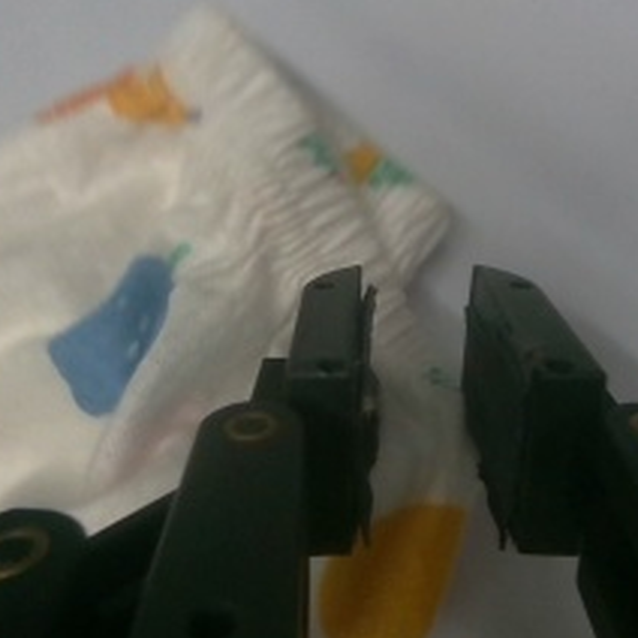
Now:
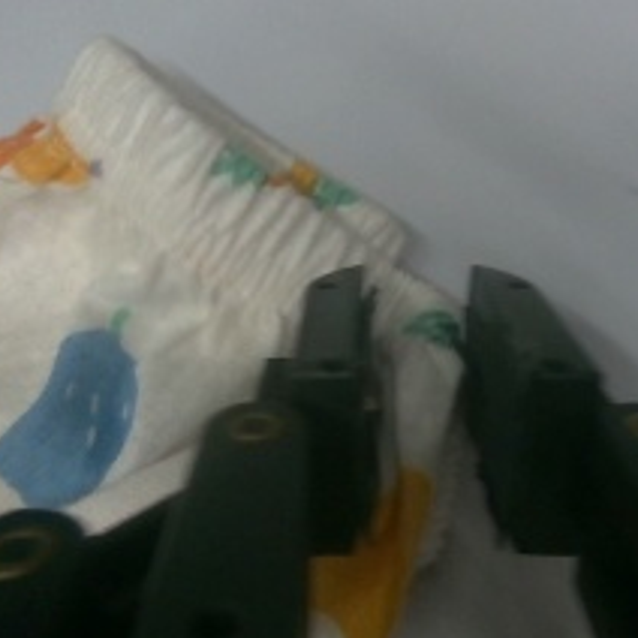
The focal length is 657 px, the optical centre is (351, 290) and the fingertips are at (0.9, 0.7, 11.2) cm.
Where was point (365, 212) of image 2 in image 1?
[418, 195]
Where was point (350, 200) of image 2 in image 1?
[406, 182]
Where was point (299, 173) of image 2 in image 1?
[362, 152]
